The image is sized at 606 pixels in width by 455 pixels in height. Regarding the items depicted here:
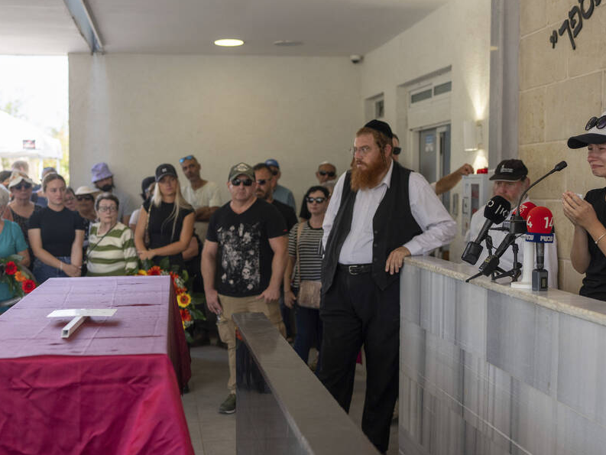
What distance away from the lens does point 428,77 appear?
8.32 meters

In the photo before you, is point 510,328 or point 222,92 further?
point 222,92

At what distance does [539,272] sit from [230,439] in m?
2.79

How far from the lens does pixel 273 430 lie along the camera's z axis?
2572 mm

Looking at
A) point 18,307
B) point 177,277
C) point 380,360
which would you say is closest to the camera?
point 18,307

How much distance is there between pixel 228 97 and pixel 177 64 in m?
0.75

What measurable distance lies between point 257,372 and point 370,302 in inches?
56.8

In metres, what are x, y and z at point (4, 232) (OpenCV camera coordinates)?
(-2.20, 0.04, 6.06)

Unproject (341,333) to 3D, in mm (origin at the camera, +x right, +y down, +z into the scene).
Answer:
(205, 558, 4397)

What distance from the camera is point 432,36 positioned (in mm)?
7858

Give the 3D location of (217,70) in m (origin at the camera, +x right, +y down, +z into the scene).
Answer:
(-1.08, -1.97, 10.45)

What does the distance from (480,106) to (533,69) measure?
1110mm

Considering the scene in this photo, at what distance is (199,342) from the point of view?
7.98 m

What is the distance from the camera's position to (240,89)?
10508mm

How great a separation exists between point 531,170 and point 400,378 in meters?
2.09

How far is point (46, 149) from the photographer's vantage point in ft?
41.0

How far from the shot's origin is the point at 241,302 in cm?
553

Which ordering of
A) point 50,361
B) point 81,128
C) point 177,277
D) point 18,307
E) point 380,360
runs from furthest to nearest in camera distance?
point 81,128 > point 177,277 > point 380,360 > point 18,307 > point 50,361

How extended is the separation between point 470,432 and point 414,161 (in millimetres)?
5913

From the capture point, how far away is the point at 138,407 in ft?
7.95

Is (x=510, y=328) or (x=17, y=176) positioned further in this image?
(x=17, y=176)

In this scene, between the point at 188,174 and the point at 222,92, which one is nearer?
the point at 188,174

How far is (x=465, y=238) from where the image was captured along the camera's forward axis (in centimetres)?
707
